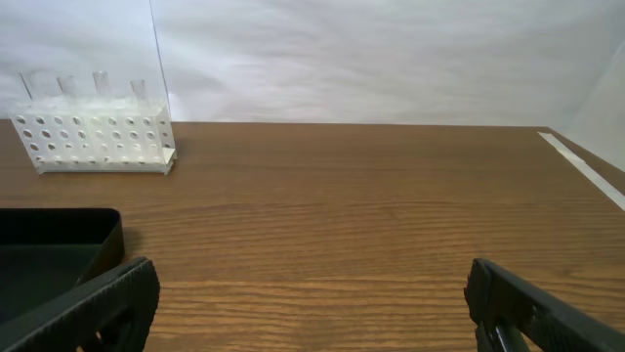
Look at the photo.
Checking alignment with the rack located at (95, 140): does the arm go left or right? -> I'm going with left.
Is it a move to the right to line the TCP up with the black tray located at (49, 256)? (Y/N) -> N
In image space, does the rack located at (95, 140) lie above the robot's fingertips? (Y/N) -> Y.
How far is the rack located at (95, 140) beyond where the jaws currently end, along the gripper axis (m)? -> 0.295 m or so.
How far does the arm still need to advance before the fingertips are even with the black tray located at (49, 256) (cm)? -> 13.2 cm forward.
